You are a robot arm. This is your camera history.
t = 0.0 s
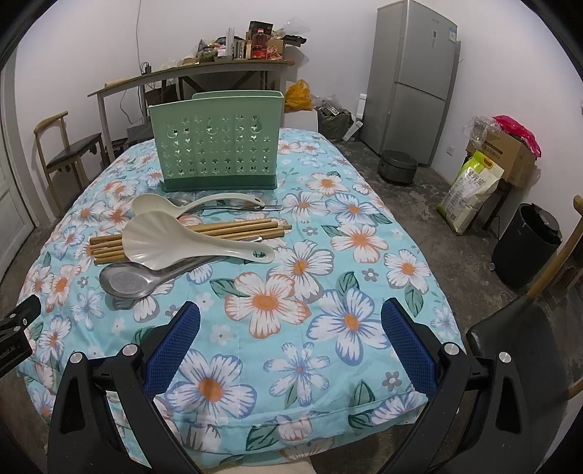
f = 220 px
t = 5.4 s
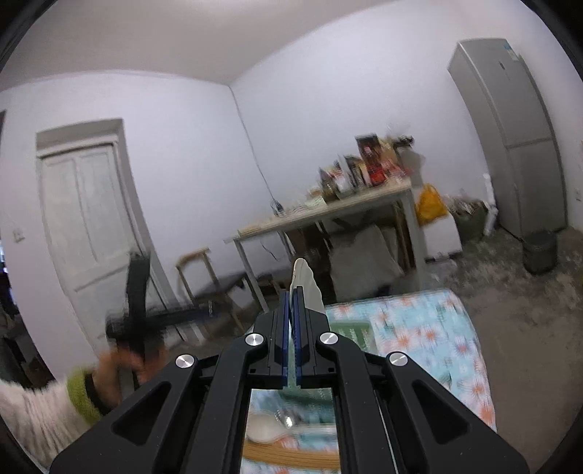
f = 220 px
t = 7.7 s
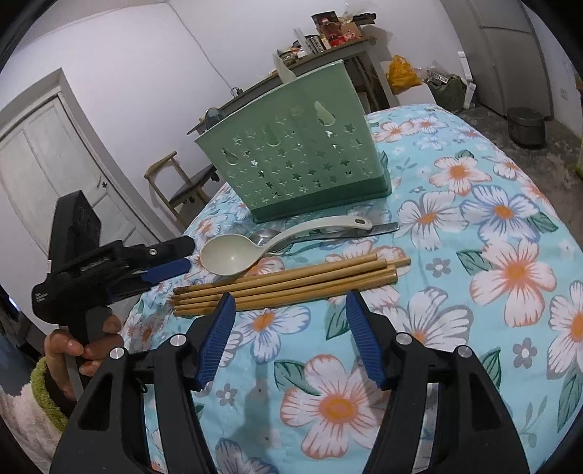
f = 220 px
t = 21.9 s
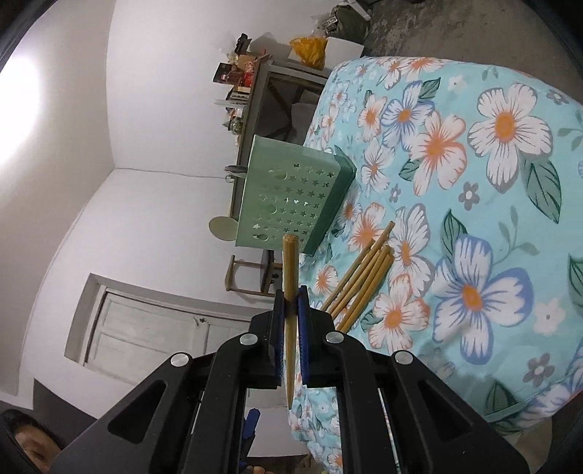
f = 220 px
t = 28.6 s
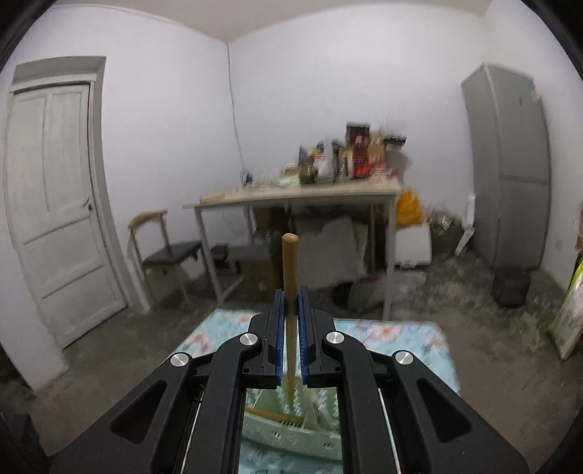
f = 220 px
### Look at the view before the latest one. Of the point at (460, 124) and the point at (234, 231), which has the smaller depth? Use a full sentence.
Of the point at (460, 124) and the point at (234, 231), the shallower in depth is the point at (460, 124).

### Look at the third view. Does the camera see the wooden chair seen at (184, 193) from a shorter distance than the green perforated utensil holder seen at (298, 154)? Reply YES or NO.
NO

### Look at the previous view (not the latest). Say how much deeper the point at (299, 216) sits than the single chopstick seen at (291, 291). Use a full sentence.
Relative to the single chopstick seen at (291, 291), the point at (299, 216) is further back by 0.234 m.

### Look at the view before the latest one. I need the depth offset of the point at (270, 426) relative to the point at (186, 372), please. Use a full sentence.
The additional distance from the camera to the point at (270, 426), beyond the point at (186, 372), is 1.249 m.

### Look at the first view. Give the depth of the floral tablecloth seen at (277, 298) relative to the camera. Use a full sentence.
The distance between the lens and the floral tablecloth seen at (277, 298) is 0.197 m.

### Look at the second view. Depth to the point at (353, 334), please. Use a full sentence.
The camera is separated from the point at (353, 334) by 0.299 m.

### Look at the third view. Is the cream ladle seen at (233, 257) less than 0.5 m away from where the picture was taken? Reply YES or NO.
YES

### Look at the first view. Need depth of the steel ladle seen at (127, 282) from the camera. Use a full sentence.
The distance between the lens and the steel ladle seen at (127, 282) is 0.179 m.

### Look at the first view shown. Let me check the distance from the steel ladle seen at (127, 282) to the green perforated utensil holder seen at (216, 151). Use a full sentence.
The distance of the steel ladle seen at (127, 282) from the green perforated utensil holder seen at (216, 151) is about 0.210 m.

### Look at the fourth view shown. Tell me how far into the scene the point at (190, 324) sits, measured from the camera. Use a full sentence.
The camera depth at the point at (190, 324) is 1.808 m.

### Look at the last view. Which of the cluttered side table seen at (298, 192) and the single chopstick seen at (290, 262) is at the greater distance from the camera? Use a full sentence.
Measured from the camera, the farther of the cluttered side table seen at (298, 192) and the single chopstick seen at (290, 262) is the cluttered side table.

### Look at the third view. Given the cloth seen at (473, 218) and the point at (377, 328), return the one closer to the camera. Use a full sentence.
The cloth seen at (473, 218) and the point at (377, 328) differ in depth, and the closer of them is the point at (377, 328).

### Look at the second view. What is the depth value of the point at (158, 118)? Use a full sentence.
From where the picture was taken, the point at (158, 118) is about 1.676 m away.

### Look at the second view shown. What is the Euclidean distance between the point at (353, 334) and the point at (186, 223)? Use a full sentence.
The straight-line distance between the point at (353, 334) and the point at (186, 223) is 1.834 m.

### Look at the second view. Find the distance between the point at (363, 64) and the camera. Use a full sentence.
Measured from the camera, the point at (363, 64) is 1.745 m away.

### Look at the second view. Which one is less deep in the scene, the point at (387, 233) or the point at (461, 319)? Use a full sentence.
Measured from the camera, the closer of the point at (387, 233) and the point at (461, 319) is the point at (461, 319).

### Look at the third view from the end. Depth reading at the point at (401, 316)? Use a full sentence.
The depth of the point at (401, 316) is 0.122 m.

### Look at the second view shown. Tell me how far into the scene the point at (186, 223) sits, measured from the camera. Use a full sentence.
Relative to the camera, the point at (186, 223) sits at a depth of 1.818 m.

